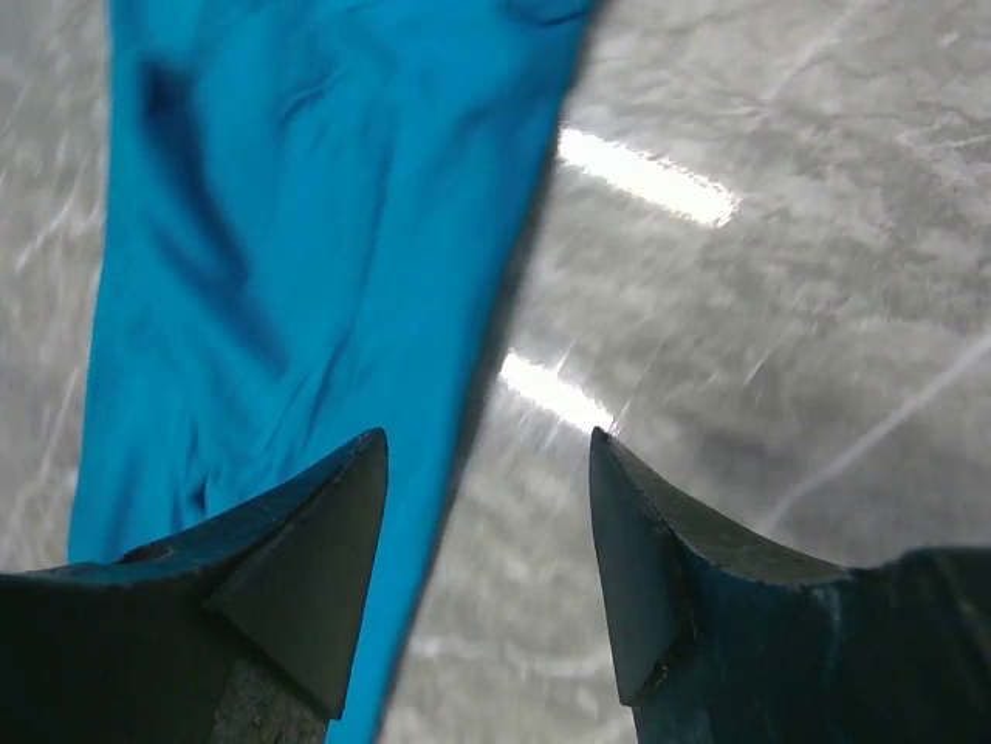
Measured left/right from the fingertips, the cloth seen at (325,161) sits 0.059 meters left.
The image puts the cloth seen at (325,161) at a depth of 0.213 meters.
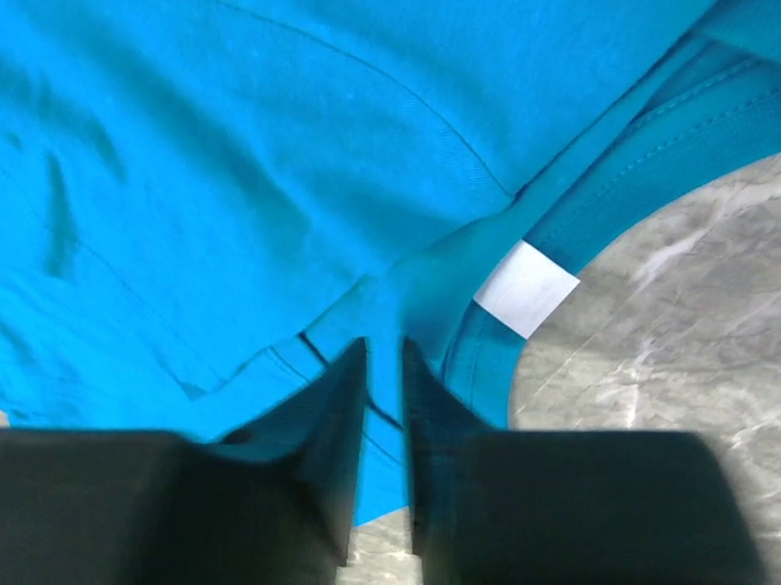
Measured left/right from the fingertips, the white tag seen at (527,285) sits 0.043 meters right.
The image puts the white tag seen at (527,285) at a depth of 0.144 meters.
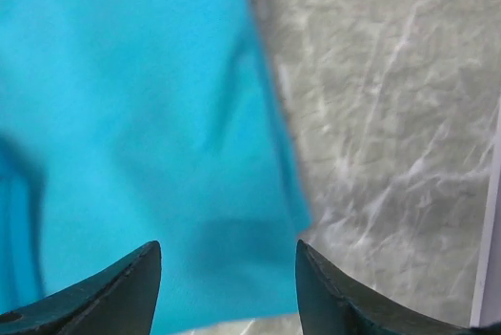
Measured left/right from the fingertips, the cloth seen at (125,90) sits 0.048 meters left.
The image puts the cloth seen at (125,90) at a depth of 0.170 meters.
